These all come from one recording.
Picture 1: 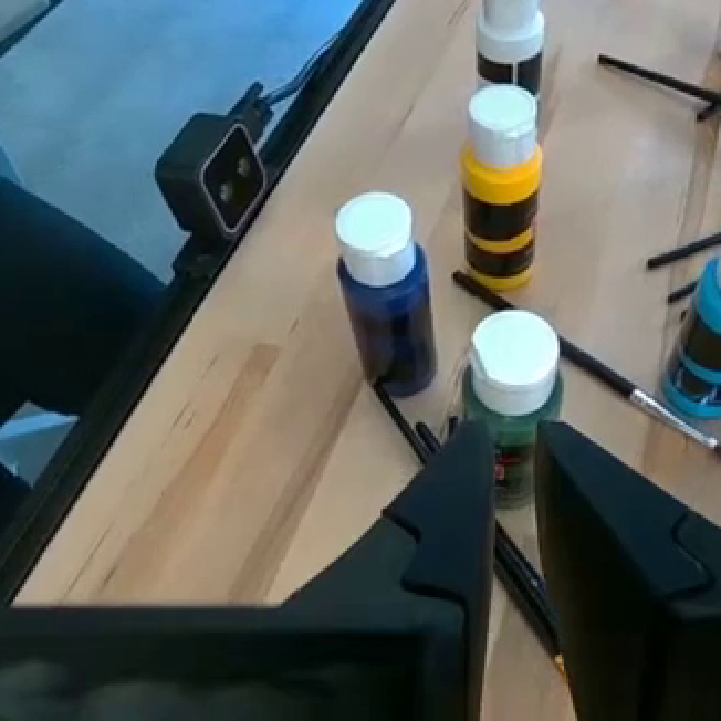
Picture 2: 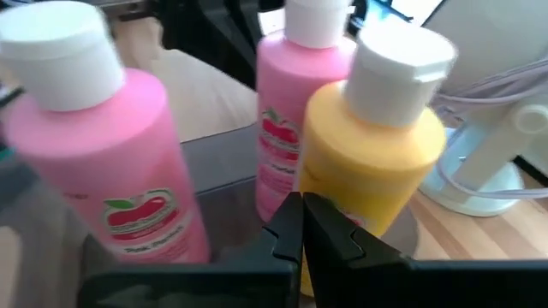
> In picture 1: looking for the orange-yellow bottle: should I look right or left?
Right
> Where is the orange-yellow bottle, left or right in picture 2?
Right
